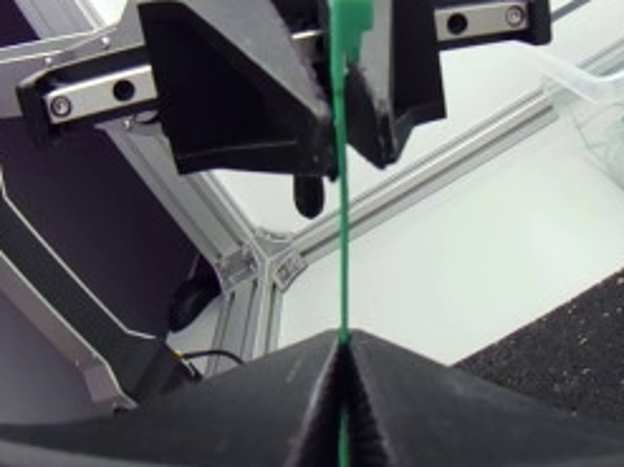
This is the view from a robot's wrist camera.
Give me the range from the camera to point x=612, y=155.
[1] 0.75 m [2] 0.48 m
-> 2
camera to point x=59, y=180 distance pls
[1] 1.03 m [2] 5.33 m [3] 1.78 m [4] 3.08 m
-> 3
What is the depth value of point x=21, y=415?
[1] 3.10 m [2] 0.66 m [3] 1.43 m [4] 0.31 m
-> 3
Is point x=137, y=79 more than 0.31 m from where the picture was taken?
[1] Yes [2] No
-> 2
